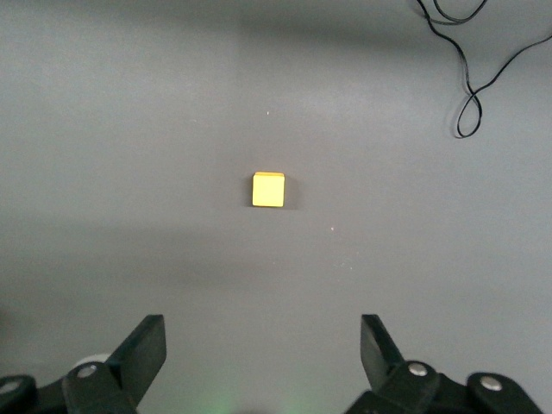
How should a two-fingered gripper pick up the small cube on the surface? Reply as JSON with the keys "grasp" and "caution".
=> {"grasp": "close the fingers on two opposite sides of the cube", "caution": "keep the fingers from scraping the surface"}
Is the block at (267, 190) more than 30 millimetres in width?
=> Yep.
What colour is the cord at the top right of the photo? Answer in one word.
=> Black
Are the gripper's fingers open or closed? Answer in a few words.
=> Open, spread apart
